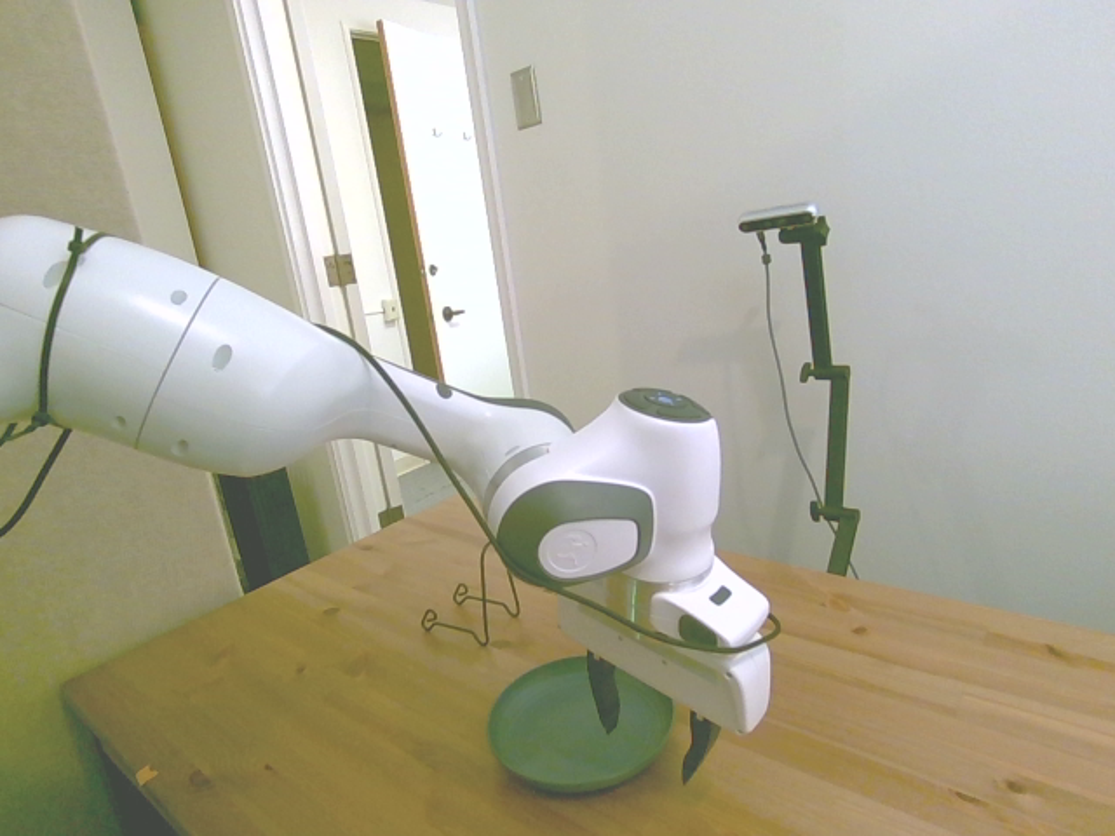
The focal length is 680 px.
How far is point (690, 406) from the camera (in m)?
0.473
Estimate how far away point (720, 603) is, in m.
0.501
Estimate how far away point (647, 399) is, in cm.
47.2
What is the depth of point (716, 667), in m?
0.514
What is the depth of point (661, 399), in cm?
47.7
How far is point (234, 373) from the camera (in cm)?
35.3
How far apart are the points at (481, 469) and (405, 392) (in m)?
0.081
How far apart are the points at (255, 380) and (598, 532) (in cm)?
22.7
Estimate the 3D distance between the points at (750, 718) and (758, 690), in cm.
2.2
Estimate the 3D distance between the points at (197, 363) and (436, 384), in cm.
19.9
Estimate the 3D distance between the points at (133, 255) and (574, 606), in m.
0.427
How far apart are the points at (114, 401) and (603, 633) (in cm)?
40.8
